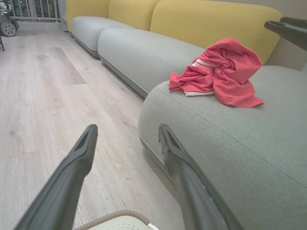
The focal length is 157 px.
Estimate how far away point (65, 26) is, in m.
3.08
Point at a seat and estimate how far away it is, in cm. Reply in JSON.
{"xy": [248, 153], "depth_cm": 34.0}
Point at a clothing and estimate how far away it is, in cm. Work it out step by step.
Location: (222, 70)
Opposite edges: (215, 95), (228, 37)
Apparent size = √((228 - 215)² + (95 - 37)²) = 59 px
Real size ≈ 16.9 cm
Distance = focal length × real size / apparent size = 157 × 16.9 / 59 = 45.0 cm
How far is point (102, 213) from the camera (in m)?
0.50
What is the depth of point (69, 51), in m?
1.99
